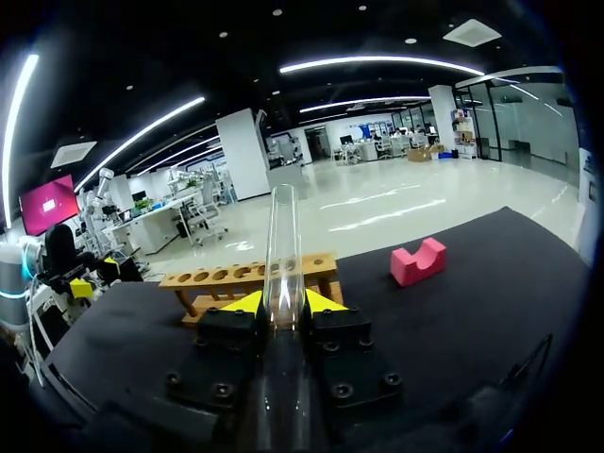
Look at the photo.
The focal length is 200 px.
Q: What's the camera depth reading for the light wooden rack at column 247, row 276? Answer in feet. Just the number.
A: 0.7
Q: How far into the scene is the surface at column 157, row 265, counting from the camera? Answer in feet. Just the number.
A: 8.1
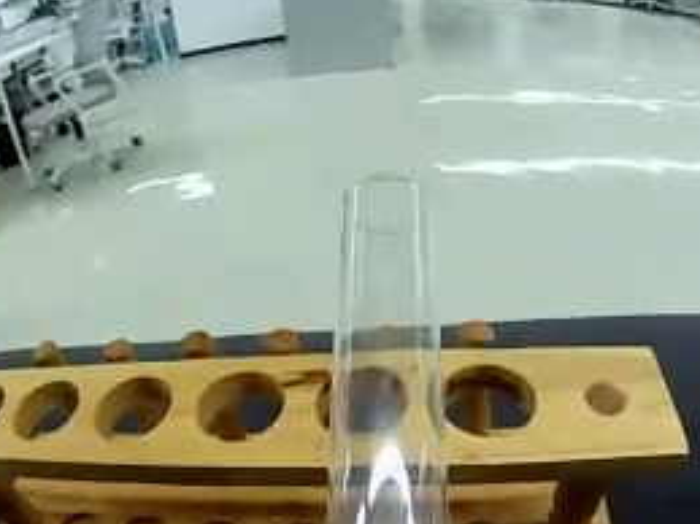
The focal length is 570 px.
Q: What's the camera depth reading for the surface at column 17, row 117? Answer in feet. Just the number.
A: 9.3
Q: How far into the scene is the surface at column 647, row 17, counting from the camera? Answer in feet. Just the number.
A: 16.7
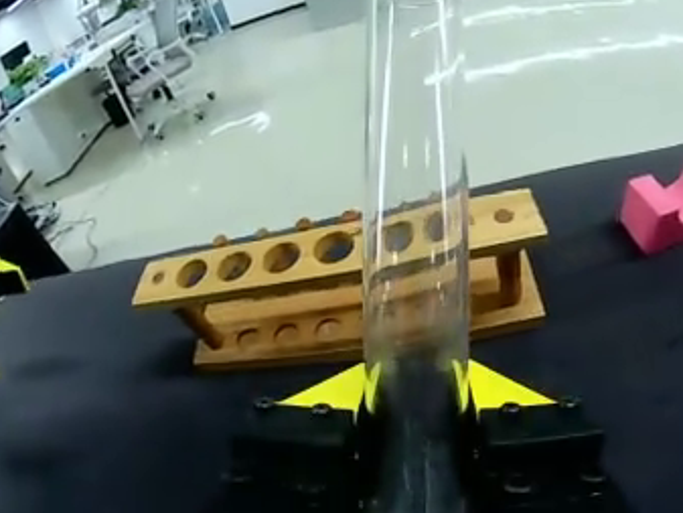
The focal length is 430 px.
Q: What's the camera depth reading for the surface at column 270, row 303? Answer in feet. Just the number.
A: 1.0
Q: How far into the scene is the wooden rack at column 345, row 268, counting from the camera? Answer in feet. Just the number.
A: 0.7
